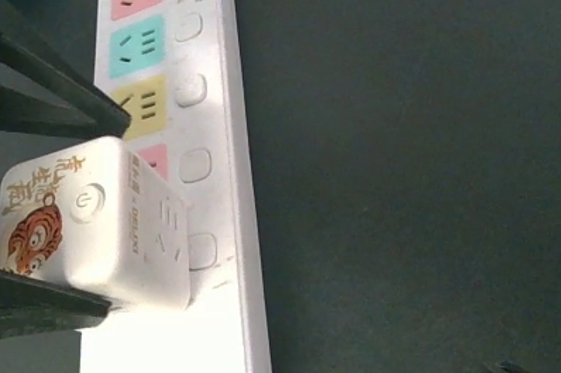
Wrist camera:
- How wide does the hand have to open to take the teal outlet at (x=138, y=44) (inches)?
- 1.3 inches
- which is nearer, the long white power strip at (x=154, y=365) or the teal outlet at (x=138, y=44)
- the long white power strip
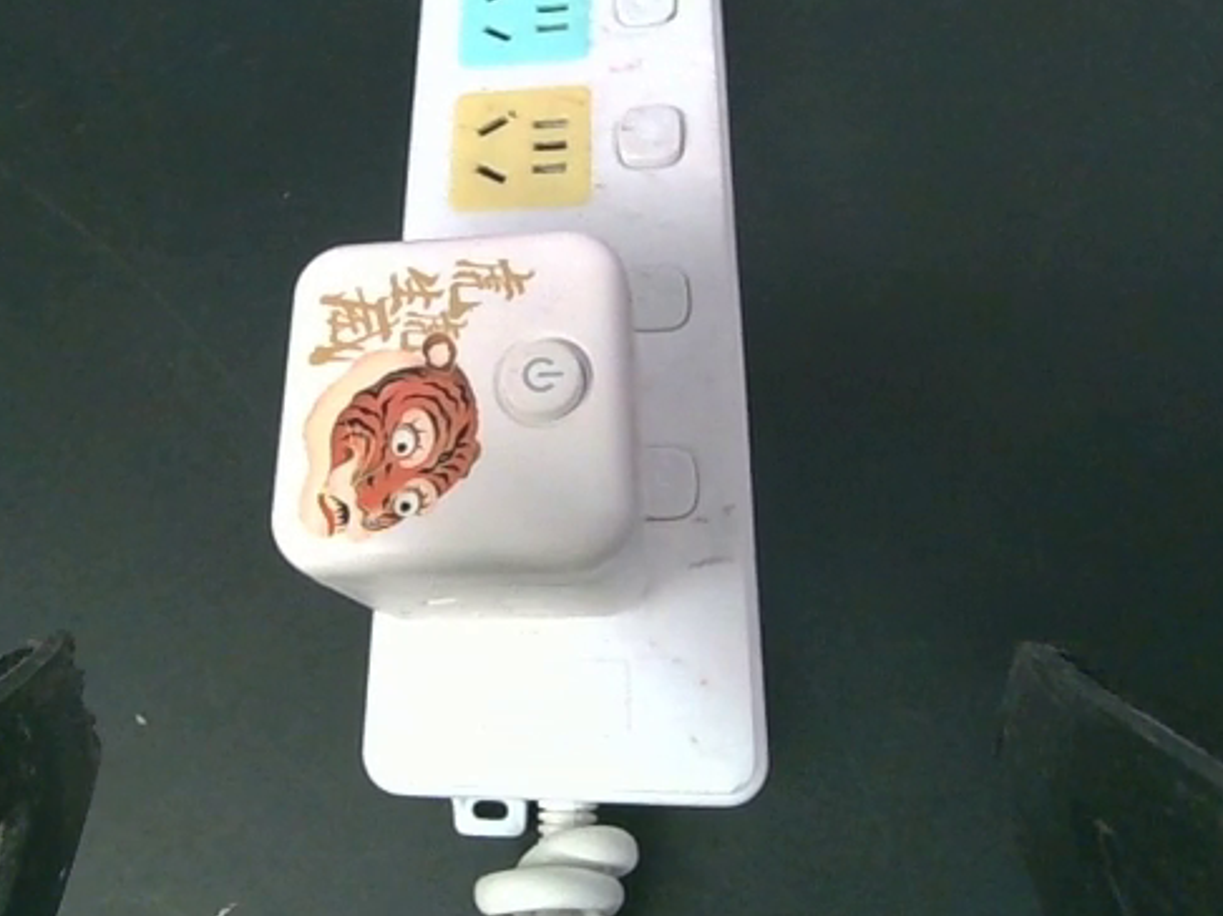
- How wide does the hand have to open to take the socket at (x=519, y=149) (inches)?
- 1.3 inches
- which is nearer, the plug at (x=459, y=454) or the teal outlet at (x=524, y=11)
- the plug
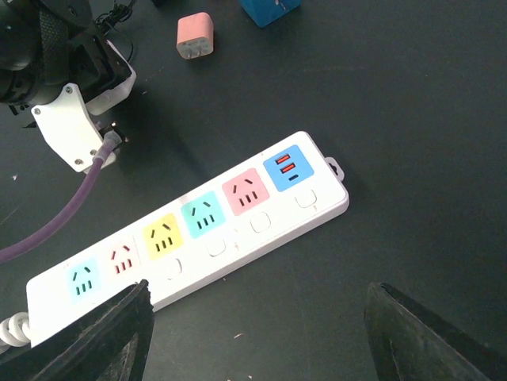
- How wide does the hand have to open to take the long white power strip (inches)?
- 3.2 inches
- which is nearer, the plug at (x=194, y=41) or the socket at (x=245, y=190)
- the socket
